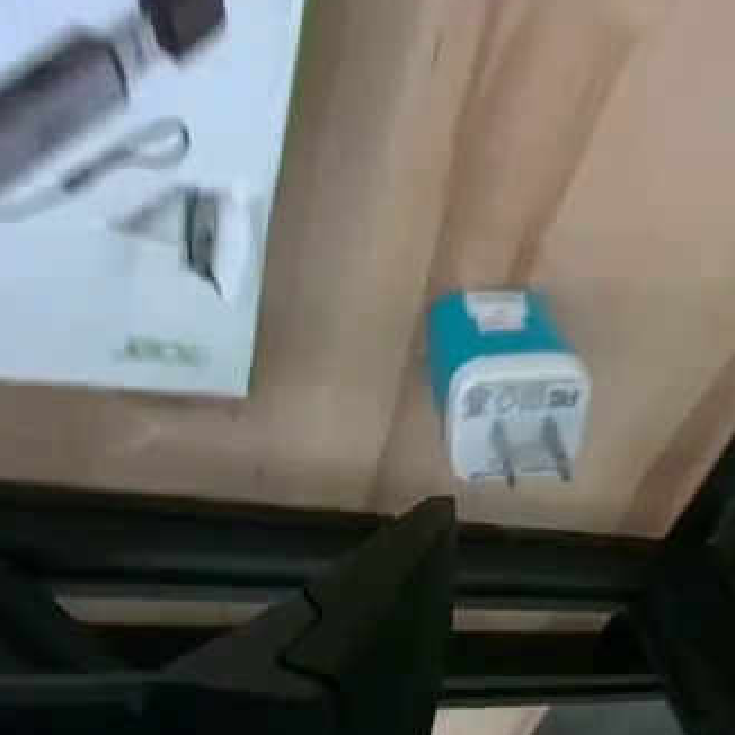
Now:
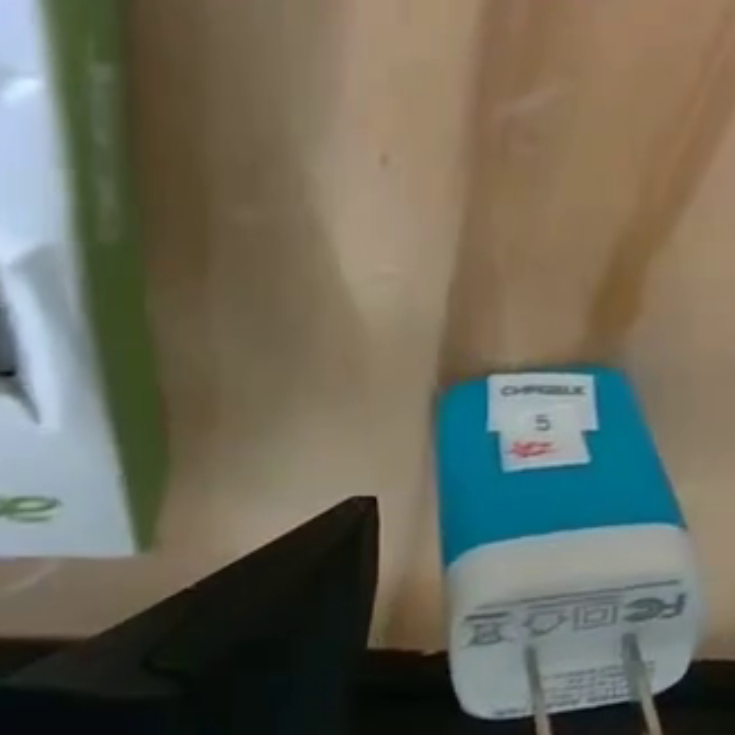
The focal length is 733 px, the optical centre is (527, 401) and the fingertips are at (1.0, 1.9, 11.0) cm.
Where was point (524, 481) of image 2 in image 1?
[491, 336]
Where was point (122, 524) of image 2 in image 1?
[246, 369]
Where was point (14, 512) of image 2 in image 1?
[185, 359]
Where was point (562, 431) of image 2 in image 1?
[510, 316]
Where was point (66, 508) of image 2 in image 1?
[214, 358]
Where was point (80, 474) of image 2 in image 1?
[230, 334]
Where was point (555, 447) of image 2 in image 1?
[506, 322]
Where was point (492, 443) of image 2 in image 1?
[471, 320]
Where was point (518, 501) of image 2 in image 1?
[488, 344]
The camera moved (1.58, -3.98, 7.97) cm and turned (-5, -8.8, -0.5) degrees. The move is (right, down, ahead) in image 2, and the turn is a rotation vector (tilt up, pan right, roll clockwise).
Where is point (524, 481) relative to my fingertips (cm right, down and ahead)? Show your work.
In image 1: (491, 336)
Lens distortion: small
Without the rotation = (491, 336) rotated by (5, 8.8, 0.5) degrees = (605, 270)
Disparity in y = 270 − 481 = -211 px
Pixels from centre = 270 − 401 = -131 px
Depth = (focal length × move down − pixels from centre × move ahead) ÷ disparity = (733 × (-3.98) − (-131) × 7.97) ÷ (-211) = (-2917.34 − (-1044.07)) ÷ (-211) = -1873.27 ÷ (-211) = 8.9 cm
Right of the camera = (x − centre x) × depth ÷ focal length = (524 − 527) × 8.9 ÷ 733 = 0.0 cm
Down from the camera = (y − centre y) × depth ÷ focal length = (481 − 401) × 8.9 ÷ 733 = 1.0 cm
From the fingertips = (right, down, depth) − fingertips = (0.0, 1.0, 8.9) − (1.0, 1.9, 11.0) = (-1.0, -0.9, -2.1) cm
Between the fingers? maybe
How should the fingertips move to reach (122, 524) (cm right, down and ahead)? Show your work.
In image 1: (246, 369)
Lens distortion: small
Without the rotation = (246, 369) rotated by (5, 8.8, 0.5) degrees = (368, 305)
Disparity in x = 368 − 122 = 246 px
Pixels from centre = 368 − 527 = -159 px
Depth = (focal length × move right − pixels from centre × move ahead) ÷ disparity = (733 × 1.58 − (-159) × 7.97) ÷ 246 = (1158.14 − (-1267.23)) ÷ 246 = 2425.37 ÷ 246 = 9.9 cm
Right of the camera = (x − centre x) × depth ÷ focal length = (122 − 527) × 9.9 ÷ 733 = -5.5 cm
Down from the camera = (y − centre y) × depth ÷ focal length = (524 − 401) × 9.9 ÷ 733 = 1.7 cm
From the fingertips = (right, down, depth) − fingertips = (-5.5, 1.7, 9.9) − (1.0, 1.9, 11.0) = (-6.5, -0.2, -1.1) cm
Between the fingers? no
